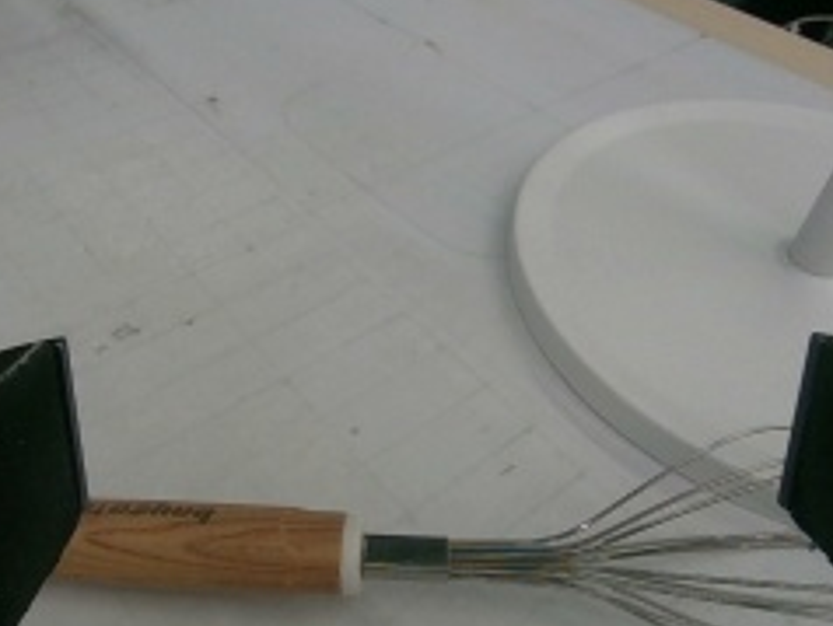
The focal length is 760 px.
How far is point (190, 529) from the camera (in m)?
0.173
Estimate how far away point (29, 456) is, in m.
0.079
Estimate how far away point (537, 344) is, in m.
0.238
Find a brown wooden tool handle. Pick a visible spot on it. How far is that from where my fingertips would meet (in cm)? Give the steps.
Where the fingertips would meet: pixel (409, 379), depth: about 11.2 cm
Brown wooden tool handle: pixel (145, 543), depth: about 17.3 cm
Ahead = object depth - fingertip depth = 17.3 - 11.2 = 6.1 cm
Right of the fingertips: about -5.5 cm
Down from the fingertips: about 4.1 cm
Straight-line distance = sqrt(ahead^2 + right^2 + down^2) = sqrt(6.1^2 + (-5.5)^2 + 4.1^2) = 9.2 cm
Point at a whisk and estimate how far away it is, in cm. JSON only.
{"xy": [778, 620], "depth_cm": 17.6}
